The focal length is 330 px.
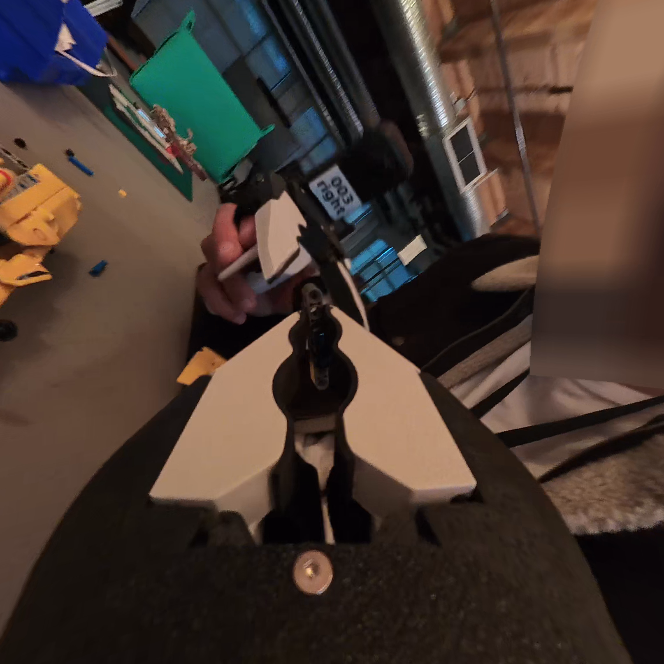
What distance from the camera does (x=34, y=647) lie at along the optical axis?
0.042 m

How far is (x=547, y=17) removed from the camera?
2.559 meters

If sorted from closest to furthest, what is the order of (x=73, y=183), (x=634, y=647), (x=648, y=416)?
(x=634, y=647) → (x=648, y=416) → (x=73, y=183)

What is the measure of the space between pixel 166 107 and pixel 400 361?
1.417 metres

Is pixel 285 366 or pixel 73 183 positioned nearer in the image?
pixel 285 366

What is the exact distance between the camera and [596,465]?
241 millimetres

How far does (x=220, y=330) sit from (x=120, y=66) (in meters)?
1.504

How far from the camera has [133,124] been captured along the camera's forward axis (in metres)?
0.717

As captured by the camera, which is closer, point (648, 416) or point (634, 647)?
point (634, 647)

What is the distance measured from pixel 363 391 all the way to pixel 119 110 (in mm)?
892

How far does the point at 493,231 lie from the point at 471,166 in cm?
136.2

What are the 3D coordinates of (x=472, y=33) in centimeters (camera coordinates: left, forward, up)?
(-130.2, 323.4, 277.0)

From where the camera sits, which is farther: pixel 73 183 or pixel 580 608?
pixel 73 183

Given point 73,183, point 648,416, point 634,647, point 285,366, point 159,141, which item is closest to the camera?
point 285,366

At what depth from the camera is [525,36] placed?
104.10 inches

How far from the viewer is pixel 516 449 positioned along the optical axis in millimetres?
284

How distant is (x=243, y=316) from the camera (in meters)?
0.280

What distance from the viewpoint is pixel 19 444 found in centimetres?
13.1

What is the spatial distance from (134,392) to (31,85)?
1.459 ft

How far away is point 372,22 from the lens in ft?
13.058

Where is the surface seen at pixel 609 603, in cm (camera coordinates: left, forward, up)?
(-15.2, 18.3, -15.0)

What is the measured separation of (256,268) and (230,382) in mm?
170

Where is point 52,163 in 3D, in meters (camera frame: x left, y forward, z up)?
(0.267, 0.312, 0.160)
